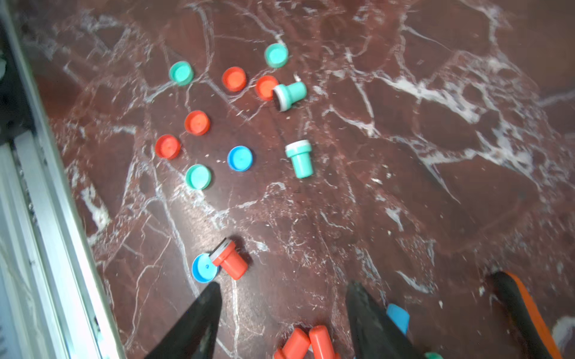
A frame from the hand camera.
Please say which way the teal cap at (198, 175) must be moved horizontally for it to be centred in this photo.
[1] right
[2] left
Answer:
[1] right
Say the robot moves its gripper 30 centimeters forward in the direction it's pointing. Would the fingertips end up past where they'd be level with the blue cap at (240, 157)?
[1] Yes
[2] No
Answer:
[1] Yes
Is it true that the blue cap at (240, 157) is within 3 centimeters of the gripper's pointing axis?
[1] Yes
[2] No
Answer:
[2] No
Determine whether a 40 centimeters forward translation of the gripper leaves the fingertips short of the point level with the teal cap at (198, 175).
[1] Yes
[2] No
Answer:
[2] No
